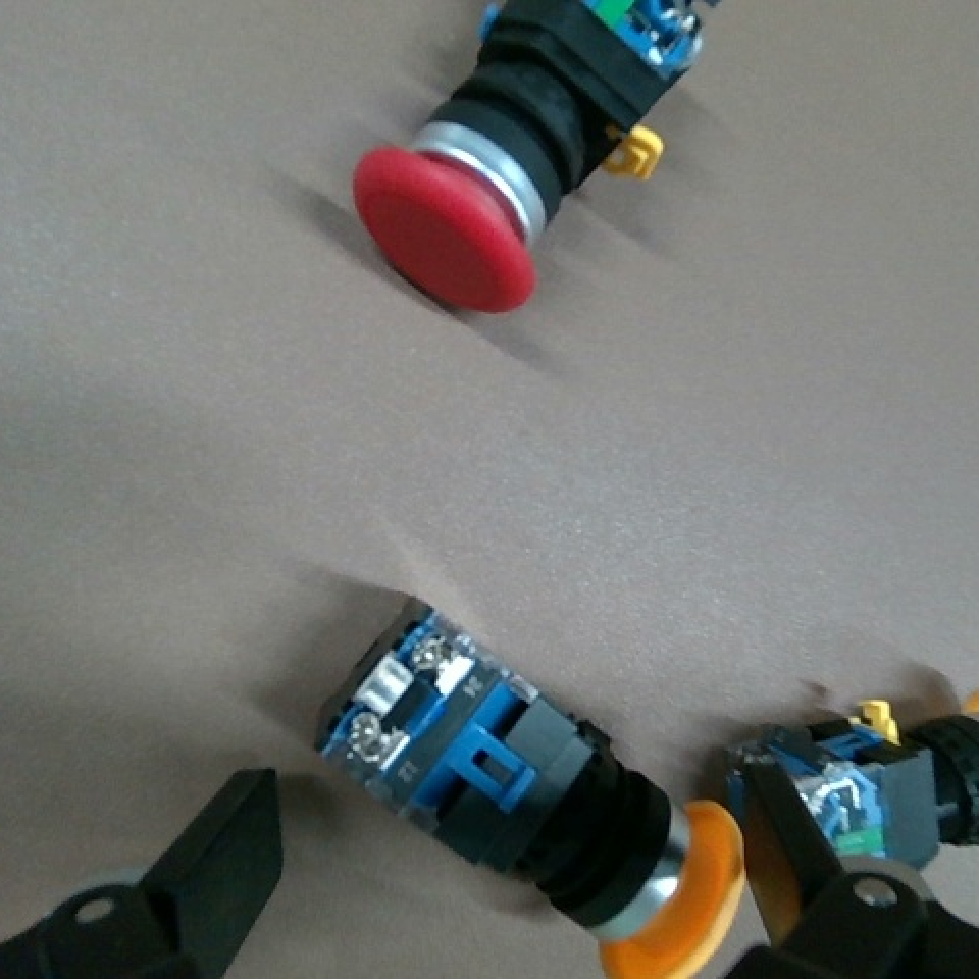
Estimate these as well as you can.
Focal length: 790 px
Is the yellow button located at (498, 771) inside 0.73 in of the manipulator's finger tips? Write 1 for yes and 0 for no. 0
